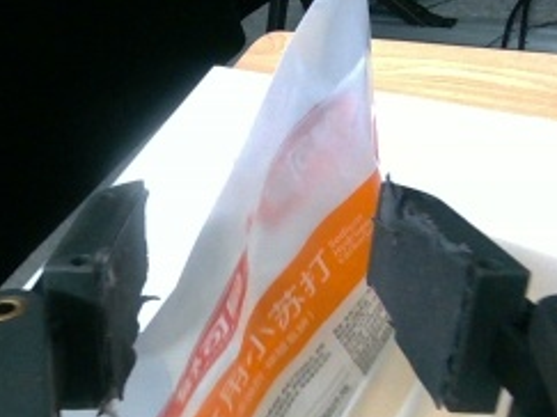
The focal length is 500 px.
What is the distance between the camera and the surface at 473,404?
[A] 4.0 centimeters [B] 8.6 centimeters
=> B
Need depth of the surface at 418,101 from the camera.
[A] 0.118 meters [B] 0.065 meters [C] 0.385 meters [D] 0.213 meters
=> C
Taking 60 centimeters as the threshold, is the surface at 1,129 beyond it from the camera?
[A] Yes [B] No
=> A
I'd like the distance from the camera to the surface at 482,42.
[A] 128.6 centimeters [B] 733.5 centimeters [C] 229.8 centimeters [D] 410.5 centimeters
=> A
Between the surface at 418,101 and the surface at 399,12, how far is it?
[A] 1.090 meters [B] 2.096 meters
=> A
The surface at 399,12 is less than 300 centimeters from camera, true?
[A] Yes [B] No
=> A
